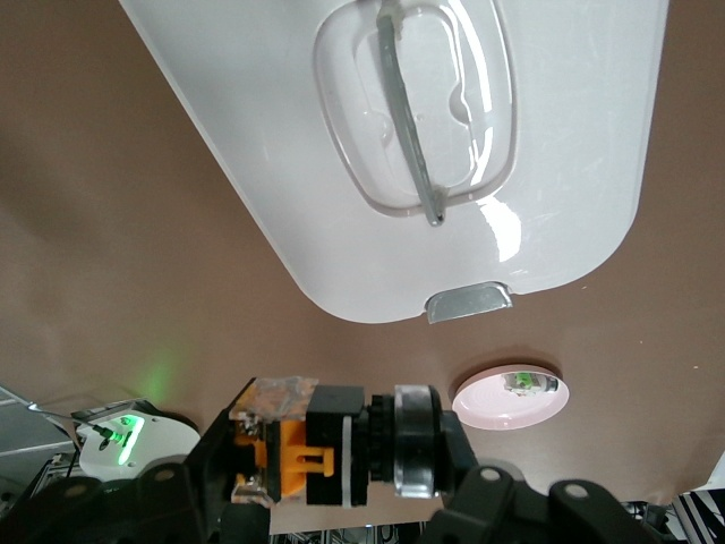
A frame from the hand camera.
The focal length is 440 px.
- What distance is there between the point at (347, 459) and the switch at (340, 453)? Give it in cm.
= 0.3
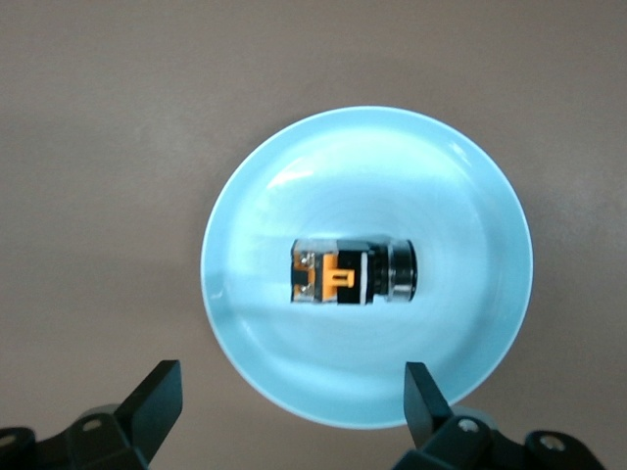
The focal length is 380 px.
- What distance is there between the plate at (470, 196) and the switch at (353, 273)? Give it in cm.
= 8.2
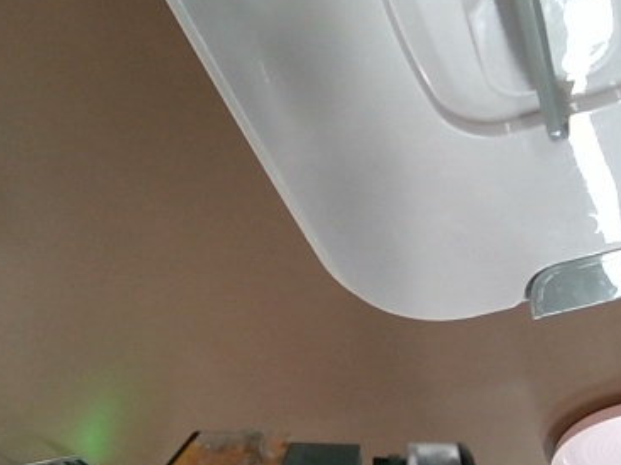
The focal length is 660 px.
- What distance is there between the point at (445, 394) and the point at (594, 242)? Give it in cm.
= 35.6
